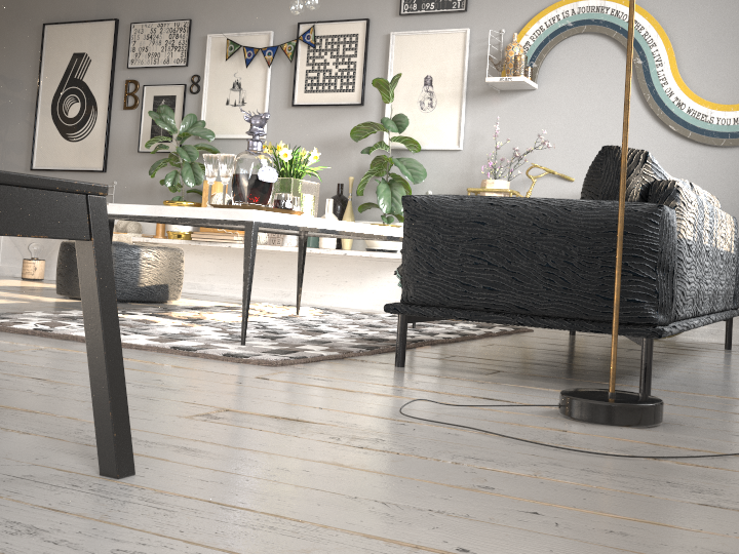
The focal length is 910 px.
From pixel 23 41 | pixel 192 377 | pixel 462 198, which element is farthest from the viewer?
pixel 23 41

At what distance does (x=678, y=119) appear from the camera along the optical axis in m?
5.17

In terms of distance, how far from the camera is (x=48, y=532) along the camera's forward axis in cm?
119

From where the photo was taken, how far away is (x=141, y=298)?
5375 millimetres

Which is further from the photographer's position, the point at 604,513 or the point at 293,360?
the point at 293,360

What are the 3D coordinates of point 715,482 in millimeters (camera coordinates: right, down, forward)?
(629, 374, 1641)

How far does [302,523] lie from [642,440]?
100cm

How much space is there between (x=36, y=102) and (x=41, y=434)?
6.54 meters

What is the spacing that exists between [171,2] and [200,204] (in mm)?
1695

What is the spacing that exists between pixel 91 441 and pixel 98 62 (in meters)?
6.23

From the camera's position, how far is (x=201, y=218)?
3.45 meters

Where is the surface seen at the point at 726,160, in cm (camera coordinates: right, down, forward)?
(205, -67, 508)

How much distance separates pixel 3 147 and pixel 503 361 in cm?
590

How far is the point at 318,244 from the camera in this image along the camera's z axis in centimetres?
619

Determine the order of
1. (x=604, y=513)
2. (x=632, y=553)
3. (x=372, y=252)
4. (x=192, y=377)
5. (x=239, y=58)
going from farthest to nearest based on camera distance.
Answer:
(x=239, y=58)
(x=372, y=252)
(x=192, y=377)
(x=604, y=513)
(x=632, y=553)

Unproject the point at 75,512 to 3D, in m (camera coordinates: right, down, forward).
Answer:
(-0.39, 0.32, 1.28)

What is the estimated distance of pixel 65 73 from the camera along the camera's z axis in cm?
754

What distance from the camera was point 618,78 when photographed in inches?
212

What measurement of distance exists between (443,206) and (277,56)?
3.98 meters

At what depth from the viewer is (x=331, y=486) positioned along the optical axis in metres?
1.48

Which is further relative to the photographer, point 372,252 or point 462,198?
point 372,252

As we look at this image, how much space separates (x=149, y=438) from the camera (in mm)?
1767

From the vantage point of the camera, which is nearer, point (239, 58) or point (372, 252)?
point (372, 252)
